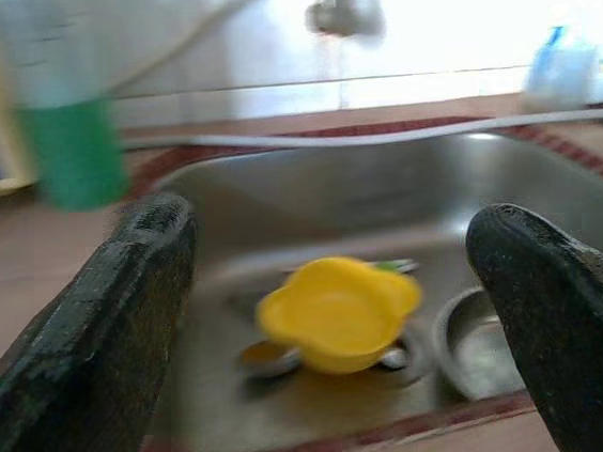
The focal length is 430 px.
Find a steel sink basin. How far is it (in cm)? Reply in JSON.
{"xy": [337, 192], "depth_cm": 47.7}
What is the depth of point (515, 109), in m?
0.51
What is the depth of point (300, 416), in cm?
34.3
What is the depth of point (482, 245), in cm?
9.6
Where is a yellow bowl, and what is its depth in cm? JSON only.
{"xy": [342, 308], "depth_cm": 39.4}
